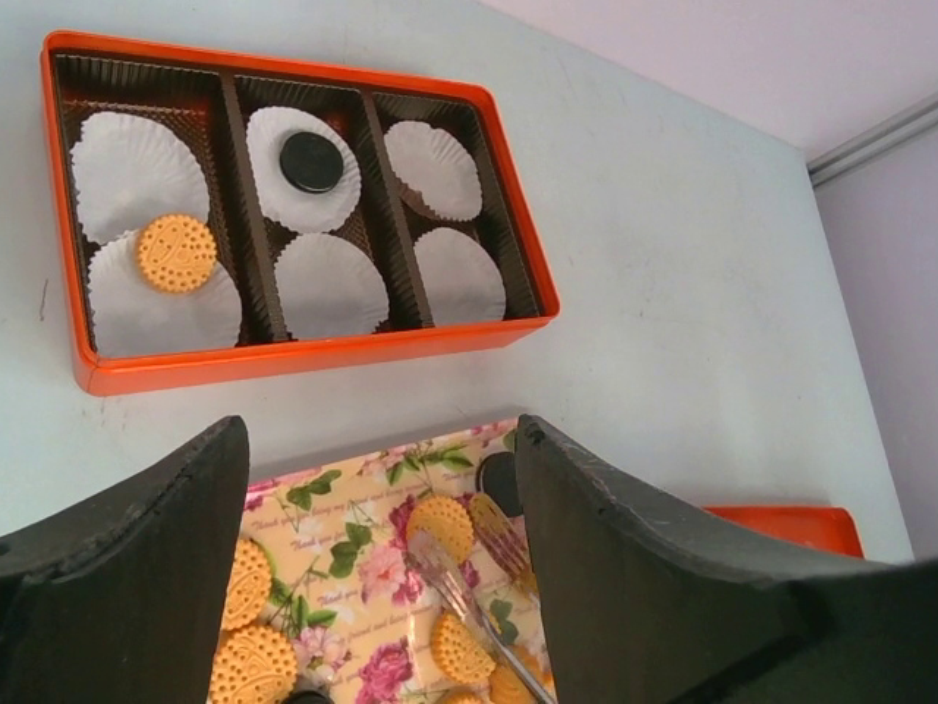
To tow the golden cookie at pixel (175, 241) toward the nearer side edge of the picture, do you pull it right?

No.

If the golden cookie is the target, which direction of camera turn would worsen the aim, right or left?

Right.

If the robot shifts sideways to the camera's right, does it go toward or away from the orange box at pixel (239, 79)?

Away from.

